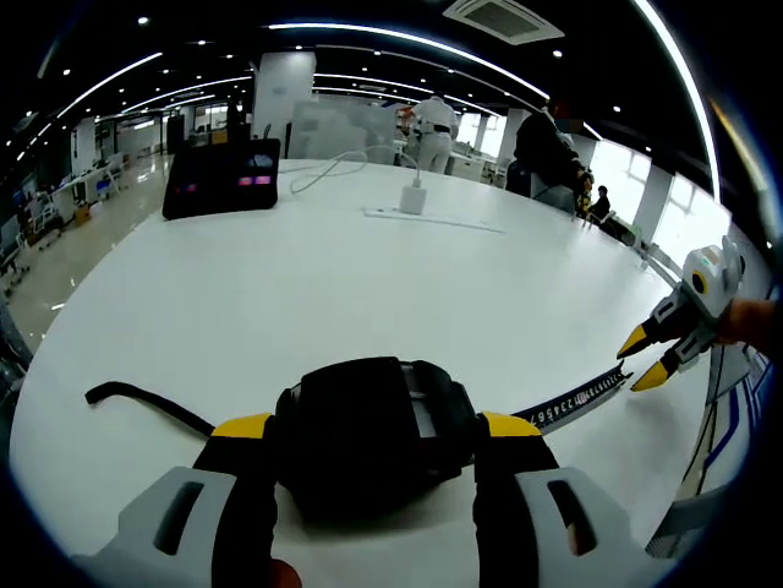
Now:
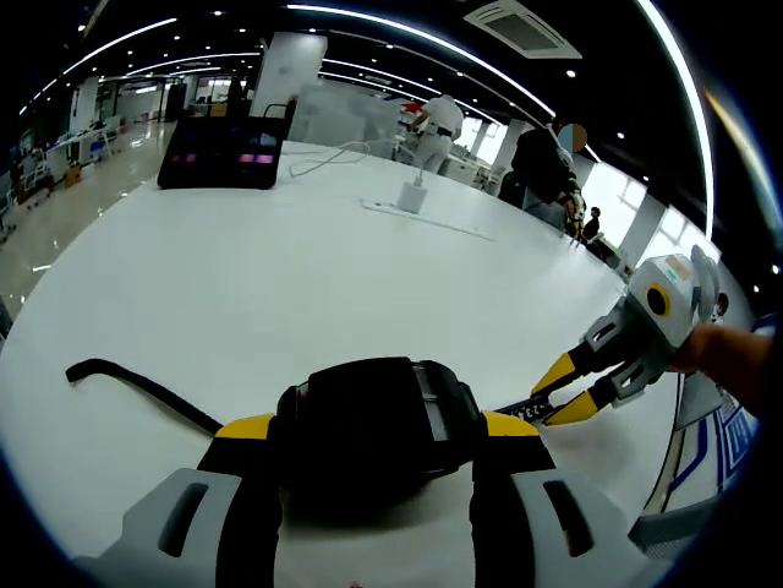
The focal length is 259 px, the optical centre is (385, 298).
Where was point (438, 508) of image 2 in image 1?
[451, 512]
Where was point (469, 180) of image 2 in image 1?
[477, 176]
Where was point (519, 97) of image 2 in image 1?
[512, 85]
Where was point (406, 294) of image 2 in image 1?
[412, 296]
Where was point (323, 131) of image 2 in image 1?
[322, 145]
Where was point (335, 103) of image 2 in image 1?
[330, 116]
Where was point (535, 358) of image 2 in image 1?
[552, 347]
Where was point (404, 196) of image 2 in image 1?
[405, 199]
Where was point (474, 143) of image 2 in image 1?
[476, 139]
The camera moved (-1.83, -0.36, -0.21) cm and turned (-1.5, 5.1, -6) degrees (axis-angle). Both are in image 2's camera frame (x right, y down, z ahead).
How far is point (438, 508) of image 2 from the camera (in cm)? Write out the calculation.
Match in image 1: (451, 512)
Lens distortion: too large to triangulate
Depth by eye ≈ 12.3 cm
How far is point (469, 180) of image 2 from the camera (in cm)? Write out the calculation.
Match in image 1: (477, 176)
Lens distortion: too large to triangulate
Depth by eye ≈ 325.5 cm
